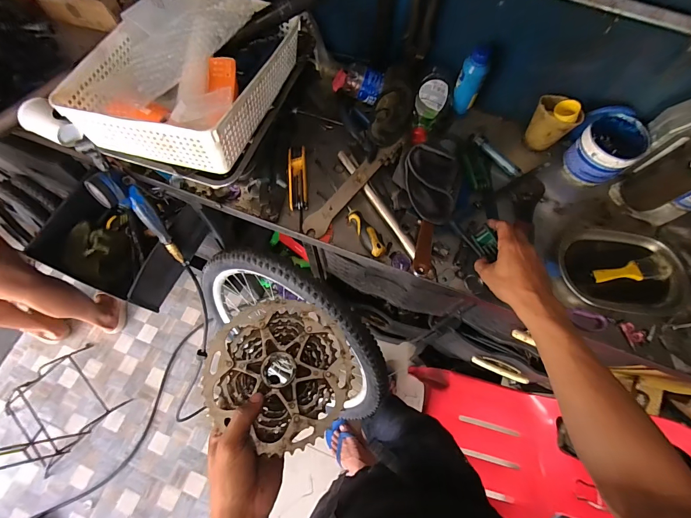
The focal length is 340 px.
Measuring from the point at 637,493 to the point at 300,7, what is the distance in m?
0.764

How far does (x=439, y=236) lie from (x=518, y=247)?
0.198 m

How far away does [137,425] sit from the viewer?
1.313m

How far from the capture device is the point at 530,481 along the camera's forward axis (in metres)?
0.875

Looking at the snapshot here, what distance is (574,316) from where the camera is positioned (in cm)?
58.6

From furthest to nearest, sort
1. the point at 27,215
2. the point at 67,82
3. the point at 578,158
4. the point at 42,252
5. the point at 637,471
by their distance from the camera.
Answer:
the point at 27,215 > the point at 42,252 > the point at 578,158 > the point at 67,82 > the point at 637,471

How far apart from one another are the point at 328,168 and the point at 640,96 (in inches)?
22.96

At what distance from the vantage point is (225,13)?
0.496m

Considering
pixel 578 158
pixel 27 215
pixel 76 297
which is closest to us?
pixel 578 158

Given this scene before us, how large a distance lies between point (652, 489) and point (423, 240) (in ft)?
1.325

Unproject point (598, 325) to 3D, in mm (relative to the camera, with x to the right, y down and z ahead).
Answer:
(433, 114, 576)

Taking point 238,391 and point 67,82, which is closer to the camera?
point 238,391

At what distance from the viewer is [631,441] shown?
33.9 cm

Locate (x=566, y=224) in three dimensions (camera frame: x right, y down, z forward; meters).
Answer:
(0.418, -0.066, 0.637)

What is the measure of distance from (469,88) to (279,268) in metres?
0.566

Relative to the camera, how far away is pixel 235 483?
33.8 centimetres

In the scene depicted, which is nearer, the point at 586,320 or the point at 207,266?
the point at 586,320

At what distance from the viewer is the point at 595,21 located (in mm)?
507

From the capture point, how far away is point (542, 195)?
2.152 ft

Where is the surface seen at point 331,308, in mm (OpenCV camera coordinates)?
(-34, 119, 806)

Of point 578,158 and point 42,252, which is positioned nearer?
point 578,158

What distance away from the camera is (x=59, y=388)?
52.11 inches

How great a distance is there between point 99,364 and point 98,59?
4.275 feet
